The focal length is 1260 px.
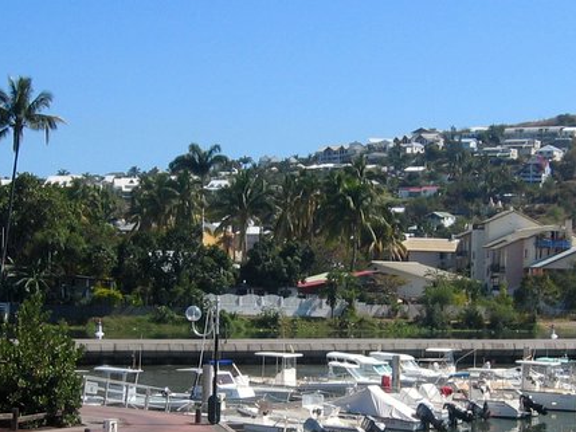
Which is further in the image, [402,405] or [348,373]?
[348,373]

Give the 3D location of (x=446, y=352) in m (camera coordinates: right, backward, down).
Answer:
(10.00, -78.65, 8.61)

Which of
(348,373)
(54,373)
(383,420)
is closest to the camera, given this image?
(54,373)

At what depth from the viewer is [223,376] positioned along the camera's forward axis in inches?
2402

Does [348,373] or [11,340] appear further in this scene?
[348,373]

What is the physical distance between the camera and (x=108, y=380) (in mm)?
52584

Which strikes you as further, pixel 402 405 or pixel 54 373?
pixel 402 405

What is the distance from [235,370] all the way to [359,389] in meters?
7.59

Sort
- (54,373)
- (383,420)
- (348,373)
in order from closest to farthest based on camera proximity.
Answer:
(54,373) → (383,420) → (348,373)

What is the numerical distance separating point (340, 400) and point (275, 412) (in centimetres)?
416

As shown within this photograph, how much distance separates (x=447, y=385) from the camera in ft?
208

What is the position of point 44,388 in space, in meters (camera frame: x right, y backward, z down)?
(-7.30, -37.84, 5.20)

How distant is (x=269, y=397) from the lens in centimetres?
5653

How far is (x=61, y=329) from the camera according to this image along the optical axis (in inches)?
1578

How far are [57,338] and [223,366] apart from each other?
3139 cm

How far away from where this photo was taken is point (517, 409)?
60230 millimetres

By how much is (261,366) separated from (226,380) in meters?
19.3

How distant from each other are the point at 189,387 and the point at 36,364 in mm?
30288

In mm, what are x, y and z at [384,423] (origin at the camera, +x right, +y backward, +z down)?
(4138, -53283, 8894)

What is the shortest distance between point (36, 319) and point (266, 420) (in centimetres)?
1349

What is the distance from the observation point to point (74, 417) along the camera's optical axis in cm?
3870

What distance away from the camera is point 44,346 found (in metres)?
38.3

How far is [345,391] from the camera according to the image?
6031 cm
